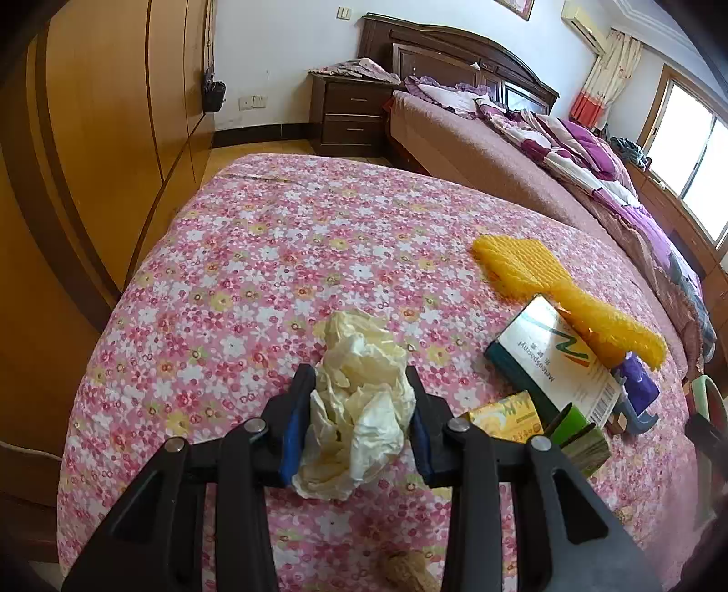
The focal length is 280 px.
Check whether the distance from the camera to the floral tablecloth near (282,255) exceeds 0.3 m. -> No.
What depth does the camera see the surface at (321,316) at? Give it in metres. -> I'd estimate 0.147 m.
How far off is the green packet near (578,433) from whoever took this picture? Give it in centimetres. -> Approximately 8.2 cm.
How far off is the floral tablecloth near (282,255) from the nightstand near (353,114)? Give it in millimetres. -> I'd say 1570 mm.
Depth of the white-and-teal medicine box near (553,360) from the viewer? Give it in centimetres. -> It's roughly 12.4 cm from the lens.
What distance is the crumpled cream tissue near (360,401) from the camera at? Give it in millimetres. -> Somewhere near 82 mm.
